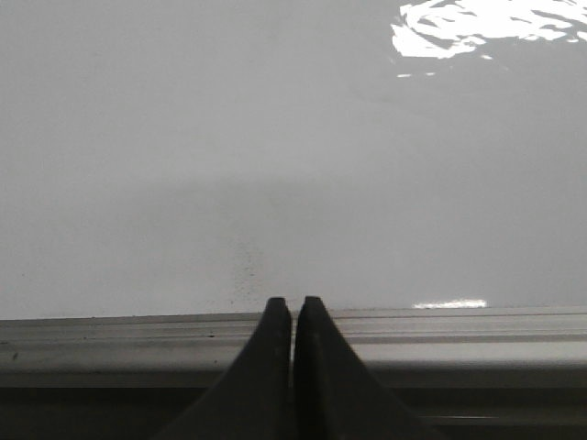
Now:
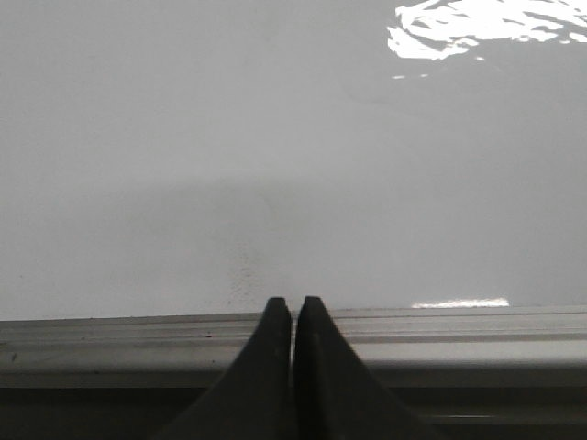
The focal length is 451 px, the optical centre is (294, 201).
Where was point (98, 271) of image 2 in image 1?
[100, 270]
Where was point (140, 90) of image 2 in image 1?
[143, 87]
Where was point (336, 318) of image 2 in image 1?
[338, 318]
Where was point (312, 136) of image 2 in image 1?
[316, 134]
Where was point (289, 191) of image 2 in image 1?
[293, 190]
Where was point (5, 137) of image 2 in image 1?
[6, 134]
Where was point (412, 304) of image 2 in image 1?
[416, 305]
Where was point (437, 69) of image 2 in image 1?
[444, 67]
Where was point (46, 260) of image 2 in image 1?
[47, 258]
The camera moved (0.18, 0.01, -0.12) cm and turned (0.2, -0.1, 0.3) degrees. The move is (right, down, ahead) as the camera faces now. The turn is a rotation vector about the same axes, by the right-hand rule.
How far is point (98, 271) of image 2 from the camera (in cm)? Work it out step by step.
In image 1: (100, 270)
Lens distortion: small
With the camera's turn undone = (100, 270) rotated by (-0.2, 0.1, -0.3) degrees = (101, 273)
Disparity in x = 101 - 98 = 3 px, too small to triangulate
Estimated depth ≈ 17.5 cm
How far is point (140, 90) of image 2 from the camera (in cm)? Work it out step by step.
In image 1: (143, 87)
Lens distortion: small
With the camera's turn undone = (143, 87) rotated by (-0.2, 0.1, -0.3) degrees = (143, 90)
Disparity in x = 143 - 140 = 3 px, too small to triangulate
Estimated depth ≈ 18.2 cm
